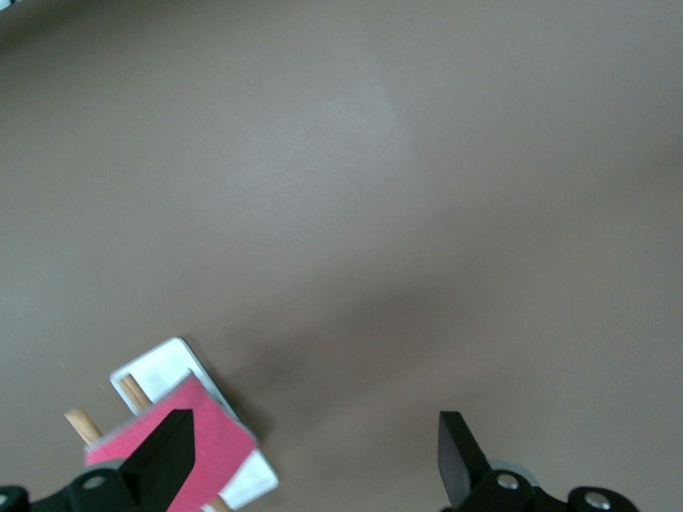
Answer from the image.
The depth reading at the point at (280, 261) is 19.9 inches.
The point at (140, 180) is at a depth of 19.1 inches.
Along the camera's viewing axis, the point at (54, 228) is 19.3 inches out.
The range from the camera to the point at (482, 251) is 20.1 inches.
